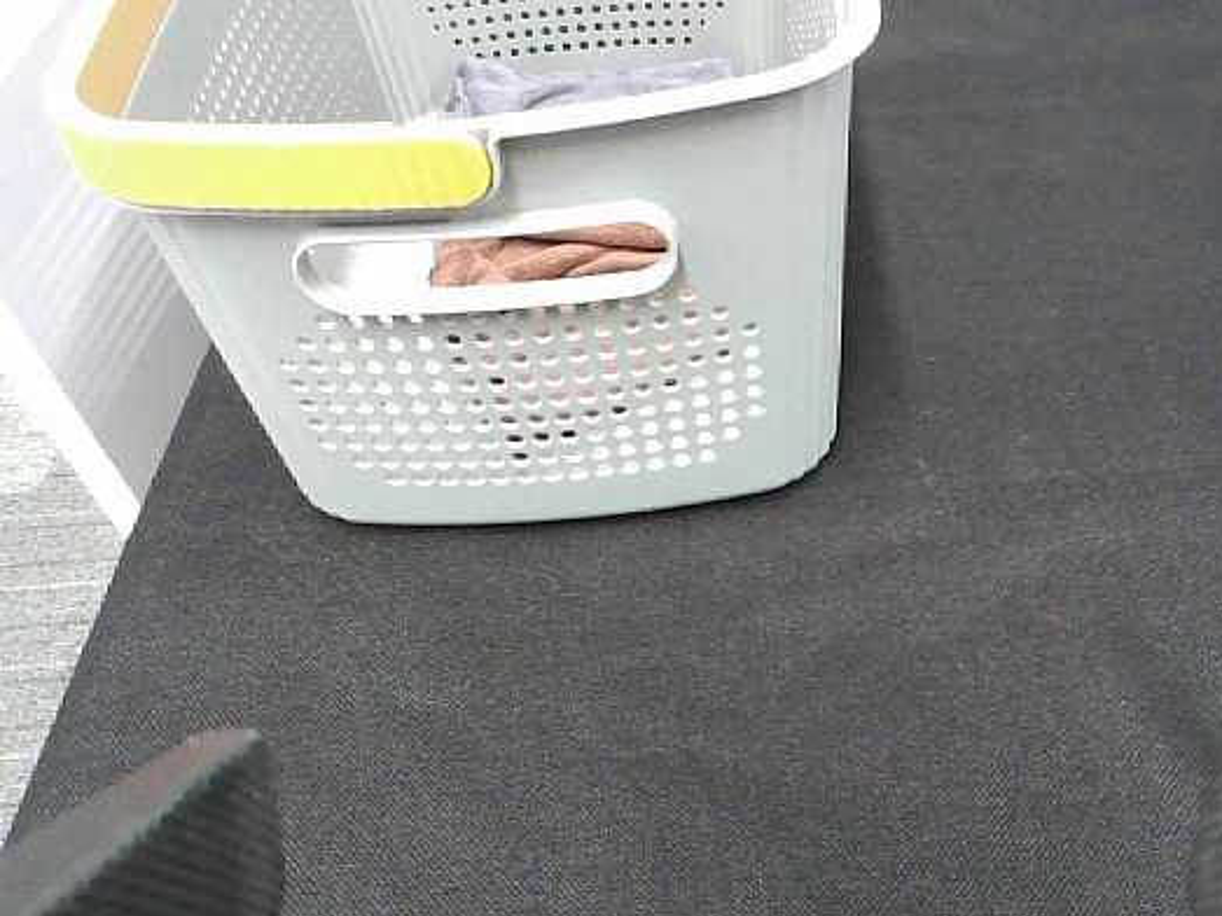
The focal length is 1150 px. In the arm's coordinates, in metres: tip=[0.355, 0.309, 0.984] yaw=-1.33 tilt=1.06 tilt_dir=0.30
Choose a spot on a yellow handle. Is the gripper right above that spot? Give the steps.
Yellow handle: pixel (279, 162)
Spot straight below the gripper: below the picture
Offset right in the picture ≈ -0.127 m
Offset up in the picture ≈ 0.214 m
Picture right, in the arm's axes = (cos(yaw), sin(yaw)) = (cos(-1.33), sin(-1.33)) = (0.238, -0.971)
Picture up, in the arm's axes = (-sin(yaw), cos(yaw)) = (0.971, 0.238)
Move = offset right · picture right + offset up · picture up = -0.127 · (0.238, -0.971) + 0.214 · (0.971, 0.238) = (0.178, 0.174) m
New position = tip + move = (0.355, 0.309) + (0.178, 0.174) = (0.533, 0.483) m
Length of the move = √(0.178² + 0.174²) = 0.249 m
Lined up (within 0.02 m)? 0.249 ≥ 0.02, so no
